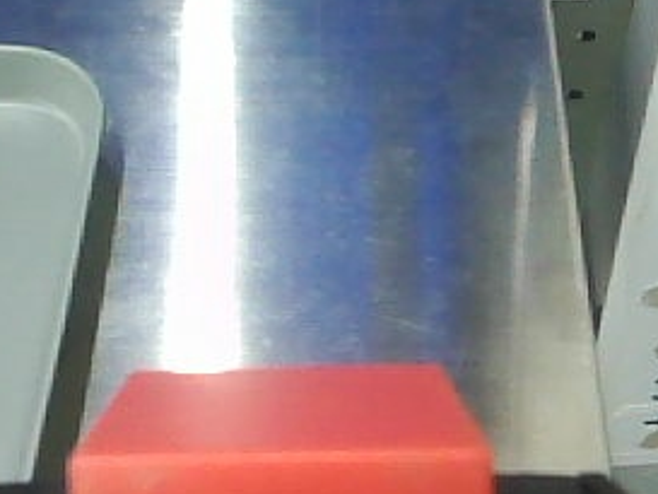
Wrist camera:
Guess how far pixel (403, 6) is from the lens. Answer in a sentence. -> The distance from the camera to pixel (403, 6) is 40.3 centimetres.
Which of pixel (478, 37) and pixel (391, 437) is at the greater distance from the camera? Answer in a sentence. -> Between pixel (478, 37) and pixel (391, 437), the object deeper in the scene is pixel (478, 37).
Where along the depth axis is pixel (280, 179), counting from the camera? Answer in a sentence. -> Relative to the camera, pixel (280, 179) sits at a depth of 35.6 centimetres.
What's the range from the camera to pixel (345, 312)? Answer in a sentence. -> The range from the camera to pixel (345, 312) is 32.7 centimetres.
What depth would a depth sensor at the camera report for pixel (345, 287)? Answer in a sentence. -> From where the picture was taken, pixel (345, 287) is about 33.1 centimetres away.
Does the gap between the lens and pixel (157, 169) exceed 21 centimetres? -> Yes
